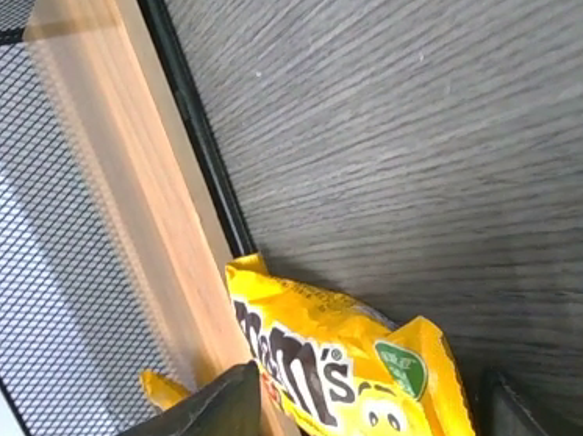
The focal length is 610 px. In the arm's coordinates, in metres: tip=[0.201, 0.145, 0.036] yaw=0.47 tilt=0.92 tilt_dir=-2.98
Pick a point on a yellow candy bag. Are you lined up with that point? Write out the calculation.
Yellow candy bag: pixel (372, 388)
Spot straight below the gripper: (365, 379)
Gap right in the picture ≈ 0.006 m
Gap up in the picture ≈ 0.003 m
Picture right, in the arm's axes = (cos(yaw), sin(yaw)) = (cos(0.47), sin(0.47)) = (0.892, 0.453)
Picture up, in the arm's axes = (-sin(yaw), cos(yaw)) = (-0.453, 0.892)
Move = gap right × picture right + gap up × picture up = 0.006 × (0.892, 0.453) + 0.003 × (-0.453, 0.892) = (0.004, 0.005) m
New position = tip + move = (0.201, 0.145) + (0.004, 0.005) = (0.205, 0.150) m
Length of the move = √(0.004² + 0.005²) = 0.006 m
Lined up (within 0.02 m)? 0.006 < 0.02, so yes
